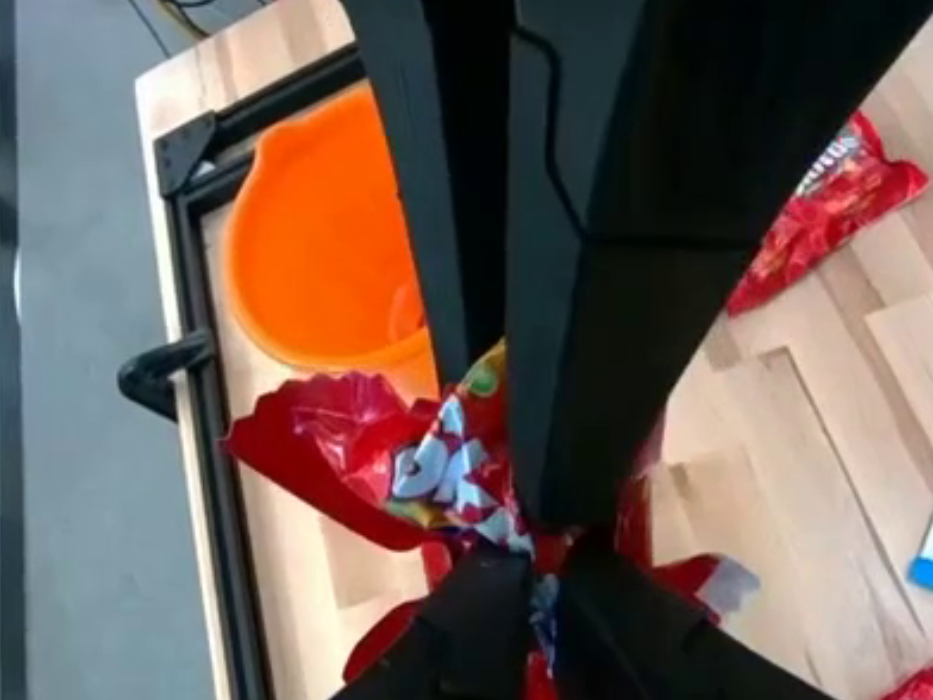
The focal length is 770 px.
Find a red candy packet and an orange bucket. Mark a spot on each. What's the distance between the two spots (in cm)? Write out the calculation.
Red candy packet: pixel (855, 186), depth ≈ 44.0 cm
Orange bucket: pixel (327, 305), depth ≈ 48.2 cm
Gap in the image plane ≈ 31.7 cm
Depth gap = 48.2 - 44.0 = 4.2 cm
Straight-line distance = √(gap in the image plane² + depth gap²) = √(31.7² + 4.2²) = 32.0 cm
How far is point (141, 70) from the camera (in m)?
2.088
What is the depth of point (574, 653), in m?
0.084
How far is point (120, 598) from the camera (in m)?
1.575
